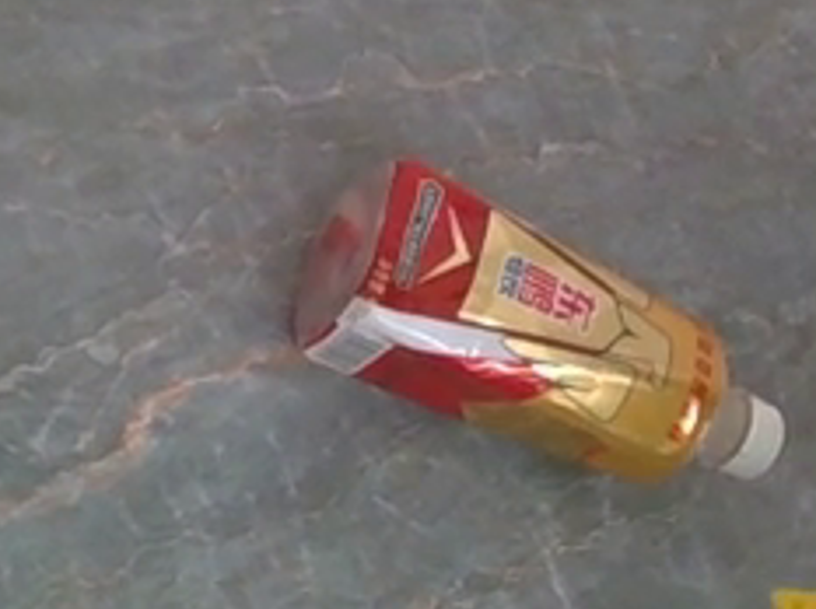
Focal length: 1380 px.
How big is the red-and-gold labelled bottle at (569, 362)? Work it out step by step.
True size ≈ 18.6 cm
Endpoints: (321, 239), (772, 464)
Size in pixels = sqrt((772 - 321)^2 + (464 - 239)^2) = 504 px
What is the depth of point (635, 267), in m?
0.57
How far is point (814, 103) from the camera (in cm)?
67.9
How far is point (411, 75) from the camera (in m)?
0.56
